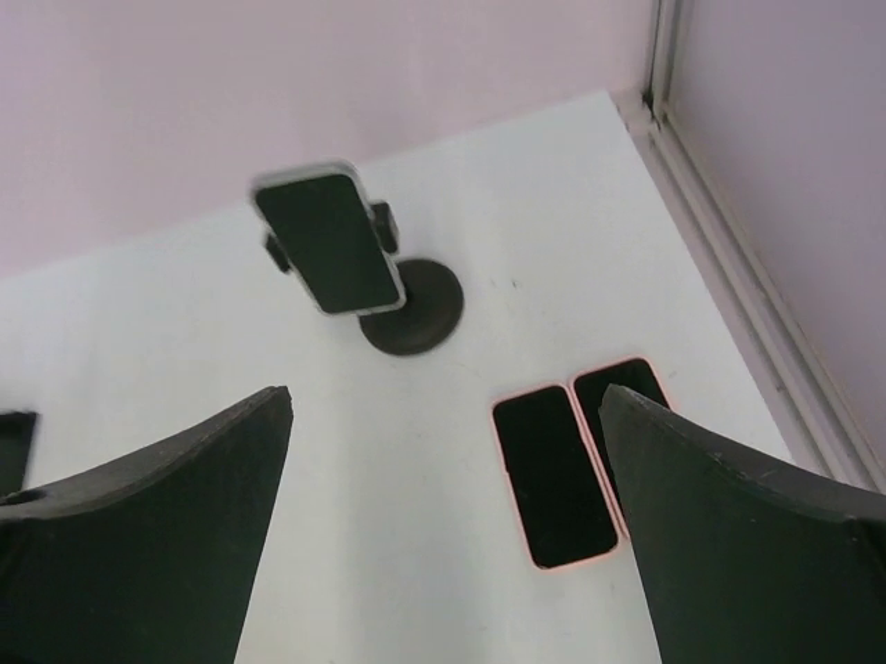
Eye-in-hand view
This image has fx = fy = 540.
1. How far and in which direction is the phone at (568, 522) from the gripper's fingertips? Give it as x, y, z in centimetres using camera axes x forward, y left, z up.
[27.9, -9.6, -13.1]
